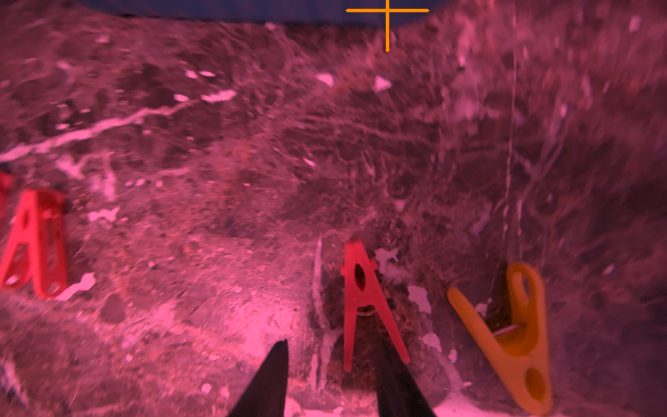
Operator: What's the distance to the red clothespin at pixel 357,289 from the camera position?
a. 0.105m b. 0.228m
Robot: a
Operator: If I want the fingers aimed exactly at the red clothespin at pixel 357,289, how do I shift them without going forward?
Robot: right 0.012m / up 0.013m
